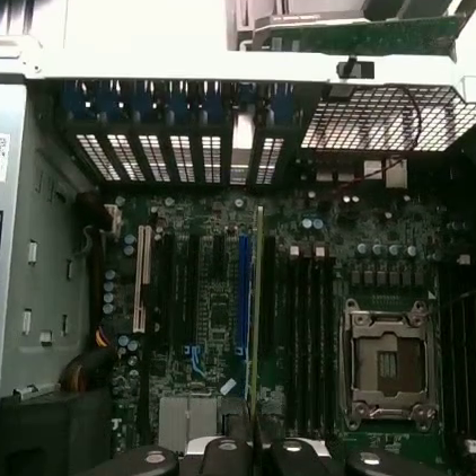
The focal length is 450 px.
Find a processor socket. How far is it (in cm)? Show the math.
Pixel: (387, 371)
Opposite edges: (388, 313), (388, 419)
Span in pixels = 419 − 313 = 106 px
Real span ≈ 8.3 cm
Depth = focal length × real span ÷ span in pixels = 450 × 8.3 ÷ 106 = 35.2 cm
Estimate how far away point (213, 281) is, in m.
0.365
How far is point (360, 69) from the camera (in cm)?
23.0
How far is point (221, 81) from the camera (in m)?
0.232
